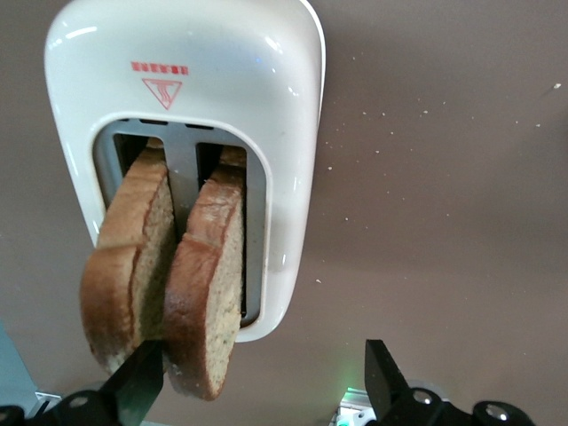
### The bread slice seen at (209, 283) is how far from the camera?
~14.4 centimetres.

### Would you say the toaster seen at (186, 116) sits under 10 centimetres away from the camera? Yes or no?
No.

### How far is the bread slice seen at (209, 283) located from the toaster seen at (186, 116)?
~7.4 centimetres.

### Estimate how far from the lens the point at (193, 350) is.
~14.7 centimetres.

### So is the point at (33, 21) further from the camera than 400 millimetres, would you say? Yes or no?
No.

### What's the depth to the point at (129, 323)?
~13.8 centimetres.

